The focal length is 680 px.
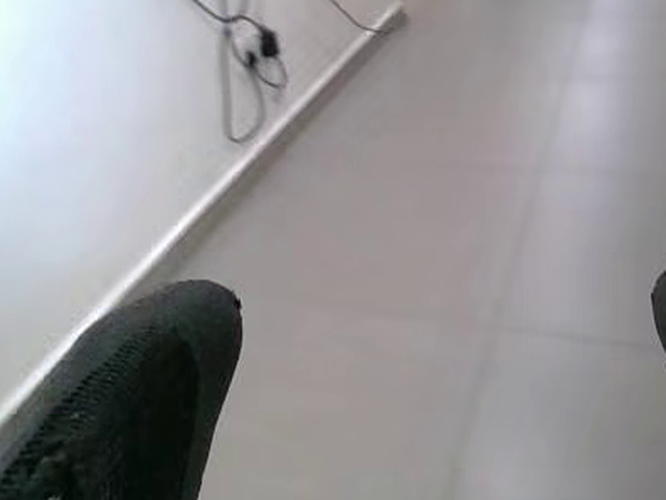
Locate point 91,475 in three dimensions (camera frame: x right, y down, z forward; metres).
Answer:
(-0.022, 0.021, 0.067)

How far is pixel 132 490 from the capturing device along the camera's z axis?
7.3cm

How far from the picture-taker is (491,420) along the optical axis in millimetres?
982

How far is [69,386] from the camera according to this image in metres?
0.072

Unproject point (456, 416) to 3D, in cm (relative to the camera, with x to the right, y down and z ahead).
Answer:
(18.2, 24.2, 99.8)

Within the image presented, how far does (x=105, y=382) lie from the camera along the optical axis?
73 millimetres

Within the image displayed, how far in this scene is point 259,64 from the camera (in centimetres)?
156.9

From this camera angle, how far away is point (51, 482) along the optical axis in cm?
6.4

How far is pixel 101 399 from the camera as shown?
0.235 feet

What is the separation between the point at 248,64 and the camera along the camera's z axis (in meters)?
1.530

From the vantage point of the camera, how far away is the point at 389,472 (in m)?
0.960

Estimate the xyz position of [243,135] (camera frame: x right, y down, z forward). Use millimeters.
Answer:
(-199, -258, 1554)
